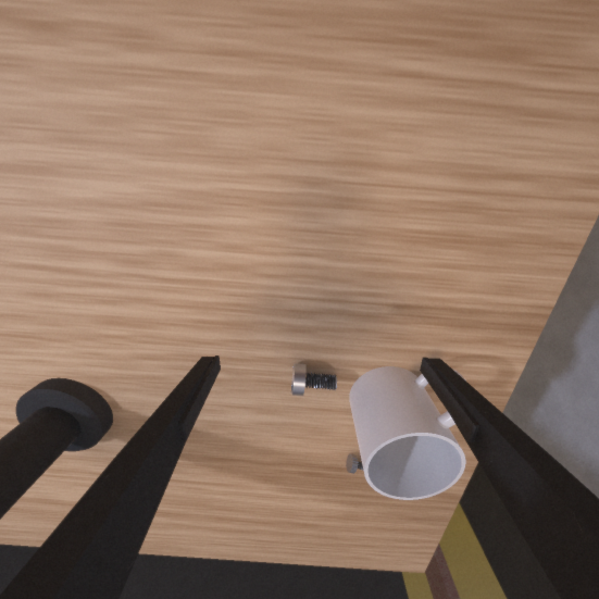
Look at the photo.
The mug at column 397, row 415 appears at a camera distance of twenty centimetres.
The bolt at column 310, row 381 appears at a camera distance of twenty-four centimetres.
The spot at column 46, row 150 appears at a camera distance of nineteen centimetres.
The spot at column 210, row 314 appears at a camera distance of twenty-four centimetres.
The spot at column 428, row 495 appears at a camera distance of twenty-one centimetres.
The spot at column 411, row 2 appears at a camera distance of sixteen centimetres.
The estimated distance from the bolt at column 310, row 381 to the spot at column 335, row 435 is ten centimetres.
